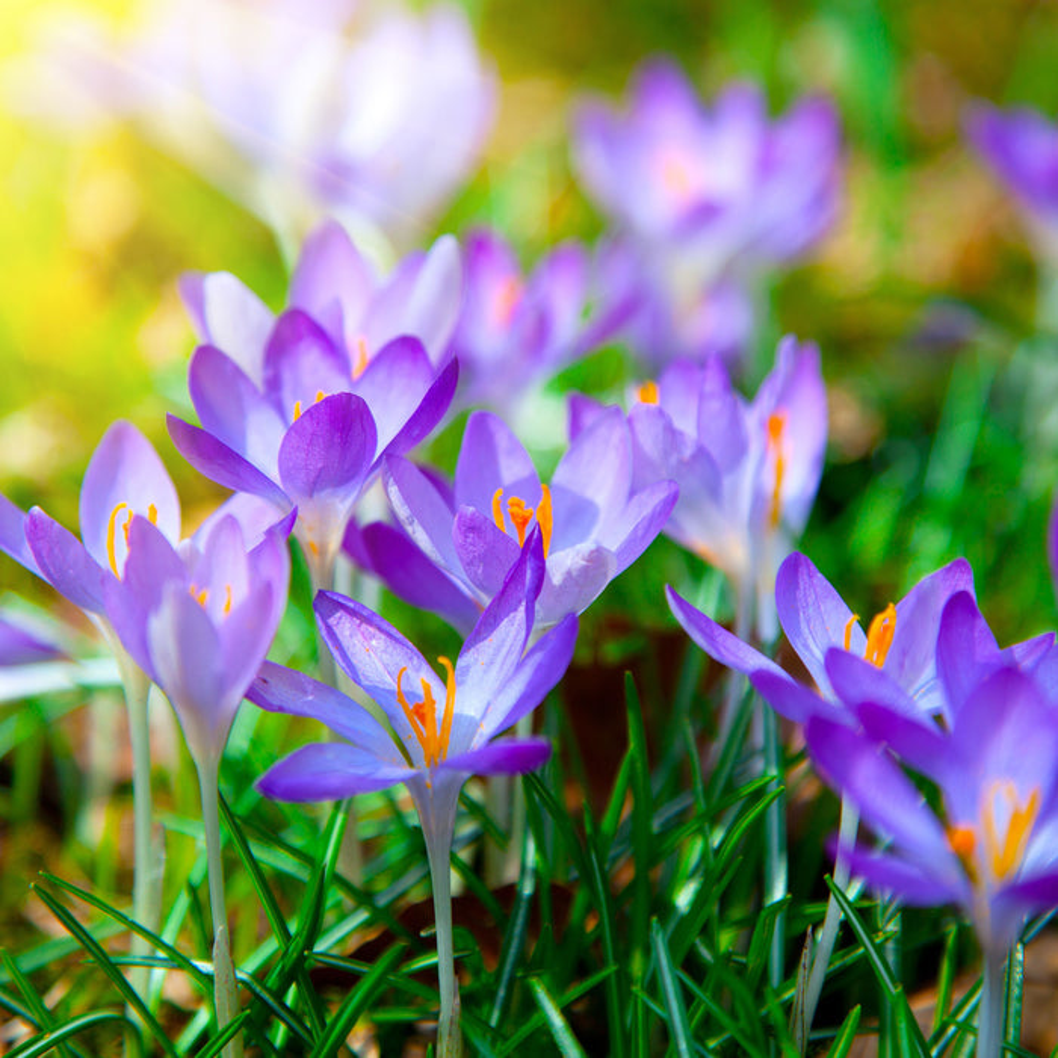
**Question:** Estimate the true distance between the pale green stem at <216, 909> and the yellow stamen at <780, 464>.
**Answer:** roughly 15.0 centimeters

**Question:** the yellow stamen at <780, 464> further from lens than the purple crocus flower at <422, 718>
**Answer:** yes

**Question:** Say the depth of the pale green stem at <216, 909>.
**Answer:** roughly 31.0 centimeters

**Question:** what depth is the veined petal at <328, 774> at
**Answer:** roughly 29.3 centimeters

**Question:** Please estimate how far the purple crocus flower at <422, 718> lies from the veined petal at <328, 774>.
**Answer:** roughly 2.2 centimeters

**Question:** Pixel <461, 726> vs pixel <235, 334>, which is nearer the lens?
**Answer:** pixel <461, 726>

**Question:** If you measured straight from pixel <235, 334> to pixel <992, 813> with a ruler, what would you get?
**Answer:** roughly 18.4 centimeters

